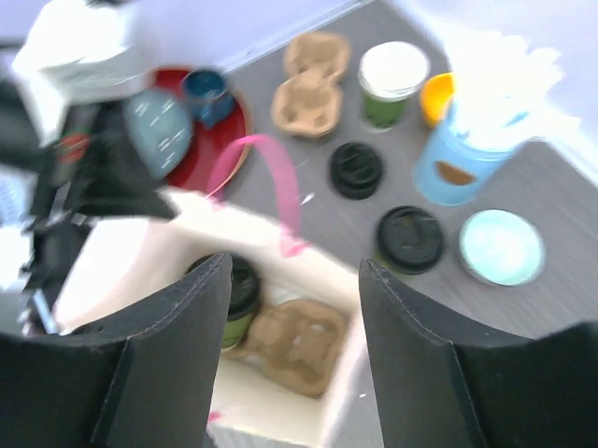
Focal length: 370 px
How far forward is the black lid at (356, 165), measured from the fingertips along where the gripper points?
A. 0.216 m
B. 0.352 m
B

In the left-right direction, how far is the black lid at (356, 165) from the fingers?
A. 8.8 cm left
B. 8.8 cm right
B

